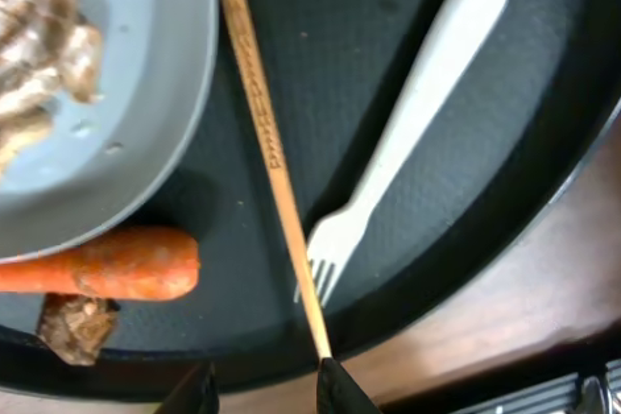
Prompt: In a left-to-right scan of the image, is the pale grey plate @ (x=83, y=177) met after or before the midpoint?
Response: Before.

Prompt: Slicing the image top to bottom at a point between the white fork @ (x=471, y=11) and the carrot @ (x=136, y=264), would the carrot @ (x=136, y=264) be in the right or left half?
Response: Left.

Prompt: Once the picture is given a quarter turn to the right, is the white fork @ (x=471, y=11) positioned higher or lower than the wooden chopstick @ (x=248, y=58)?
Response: Lower.

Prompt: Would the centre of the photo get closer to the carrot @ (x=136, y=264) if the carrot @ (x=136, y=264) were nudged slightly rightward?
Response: Yes.

